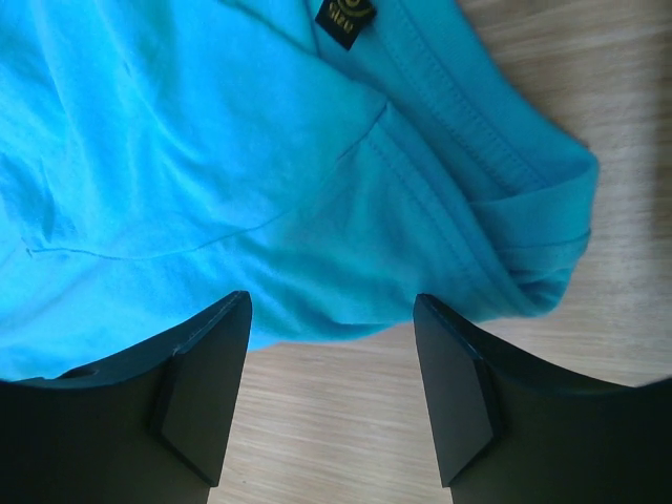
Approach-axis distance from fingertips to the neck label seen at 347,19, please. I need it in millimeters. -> 48 mm.
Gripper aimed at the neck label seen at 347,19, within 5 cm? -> No.
